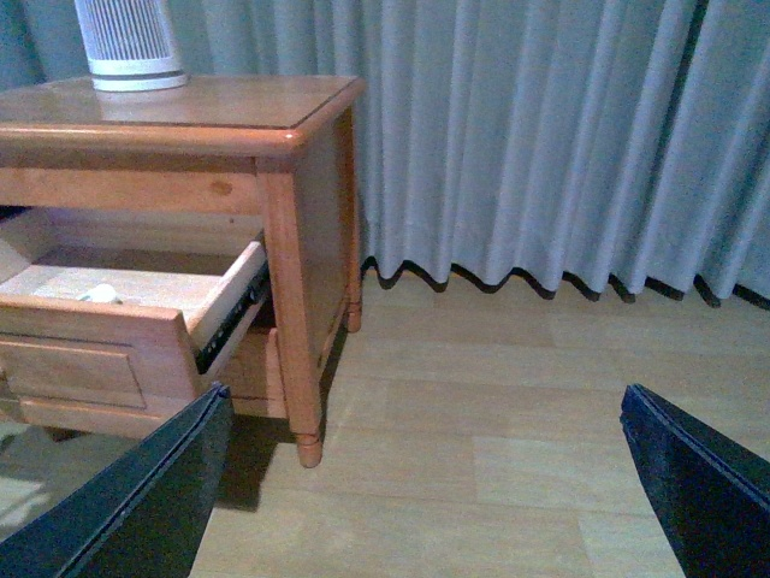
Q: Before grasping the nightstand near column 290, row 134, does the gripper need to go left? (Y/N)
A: Y
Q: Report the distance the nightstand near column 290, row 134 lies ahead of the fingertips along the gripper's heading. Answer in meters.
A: around 0.37 m
